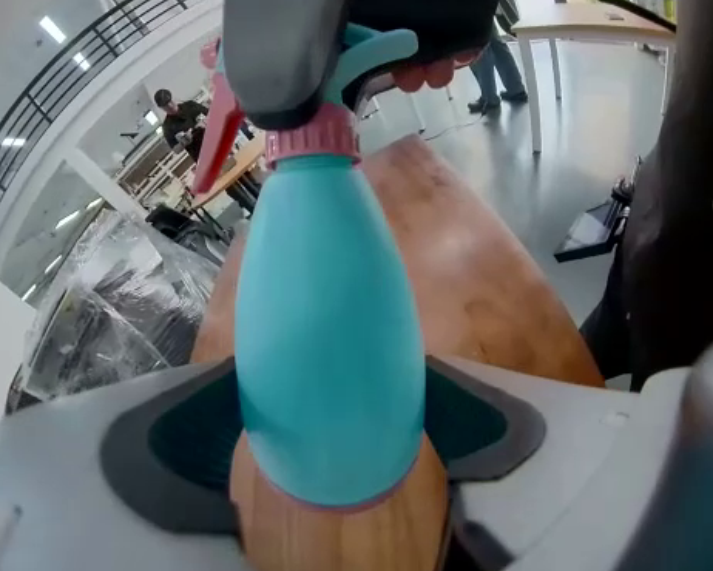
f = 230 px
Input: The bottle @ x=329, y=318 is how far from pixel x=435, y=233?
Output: Somewhere around 28.9 centimetres.
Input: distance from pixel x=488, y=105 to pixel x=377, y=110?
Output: Roughly 155.7 centimetres in a straight line.
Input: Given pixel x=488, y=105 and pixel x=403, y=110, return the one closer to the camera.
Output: Pixel x=488, y=105 sits closer.
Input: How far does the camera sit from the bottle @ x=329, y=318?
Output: The camera is 5.7 centimetres from the bottle @ x=329, y=318.
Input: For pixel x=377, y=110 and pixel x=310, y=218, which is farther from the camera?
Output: Pixel x=377, y=110, I'd say.
